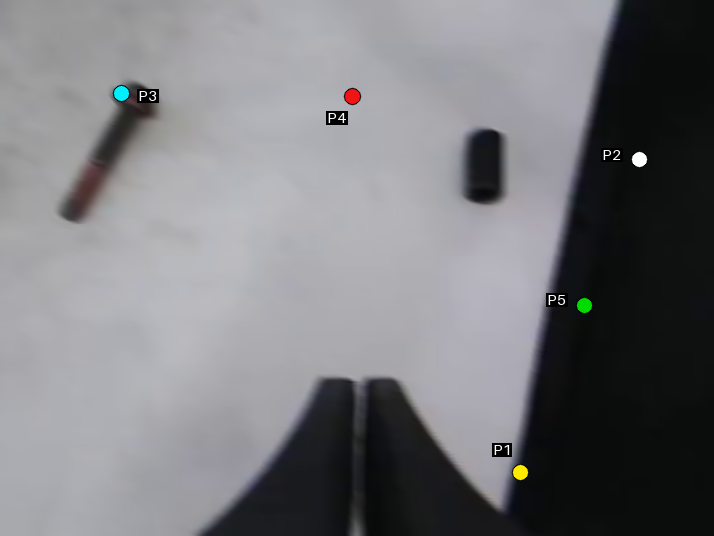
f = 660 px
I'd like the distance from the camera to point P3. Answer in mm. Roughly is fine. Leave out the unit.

313

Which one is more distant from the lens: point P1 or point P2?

point P2

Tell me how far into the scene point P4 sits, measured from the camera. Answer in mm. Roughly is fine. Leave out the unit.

340

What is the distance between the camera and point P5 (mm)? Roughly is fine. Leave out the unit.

297

